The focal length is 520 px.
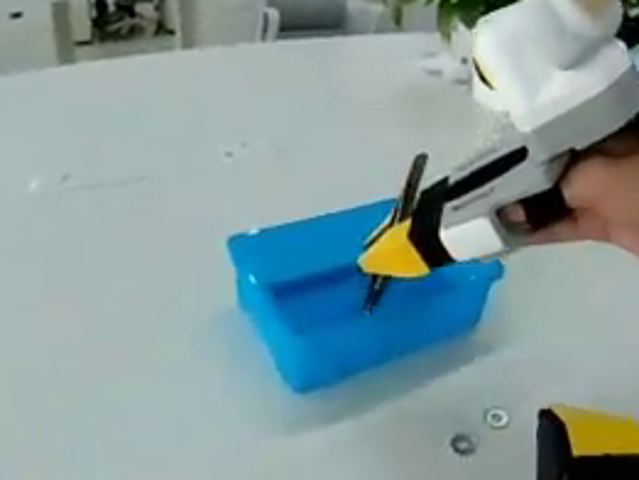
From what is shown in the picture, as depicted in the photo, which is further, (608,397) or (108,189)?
(108,189)

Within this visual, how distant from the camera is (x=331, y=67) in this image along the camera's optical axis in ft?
3.100

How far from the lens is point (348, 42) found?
1.121 meters

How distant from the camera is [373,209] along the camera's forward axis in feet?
1.396

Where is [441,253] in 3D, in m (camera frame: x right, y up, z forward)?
(0.065, -0.008, 0.270)

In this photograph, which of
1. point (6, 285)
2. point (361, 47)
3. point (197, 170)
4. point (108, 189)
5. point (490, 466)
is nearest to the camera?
point (490, 466)

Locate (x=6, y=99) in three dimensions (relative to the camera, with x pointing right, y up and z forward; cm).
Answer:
(-56.4, 23.9, 78.1)

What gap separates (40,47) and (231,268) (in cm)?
235.8

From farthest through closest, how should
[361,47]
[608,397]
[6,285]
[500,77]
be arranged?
[361,47], [6,285], [608,397], [500,77]

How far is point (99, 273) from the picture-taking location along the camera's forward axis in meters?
0.414

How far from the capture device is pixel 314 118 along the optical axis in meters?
0.720

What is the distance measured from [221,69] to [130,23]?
156.20 inches

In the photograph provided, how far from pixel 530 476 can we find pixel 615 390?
10.3 centimetres

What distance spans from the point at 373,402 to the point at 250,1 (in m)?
2.665

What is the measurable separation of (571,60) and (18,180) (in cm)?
58.4

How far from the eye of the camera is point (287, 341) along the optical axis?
303 mm

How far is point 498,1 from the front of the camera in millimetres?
652

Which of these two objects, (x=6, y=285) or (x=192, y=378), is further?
(x=6, y=285)

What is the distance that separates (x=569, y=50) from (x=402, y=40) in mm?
1051

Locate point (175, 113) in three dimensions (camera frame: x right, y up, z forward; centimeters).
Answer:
(-21.4, 18.5, 72.8)

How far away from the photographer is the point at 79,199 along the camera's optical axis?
1.683 ft

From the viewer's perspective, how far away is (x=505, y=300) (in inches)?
16.04

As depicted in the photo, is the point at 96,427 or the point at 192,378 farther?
the point at 192,378
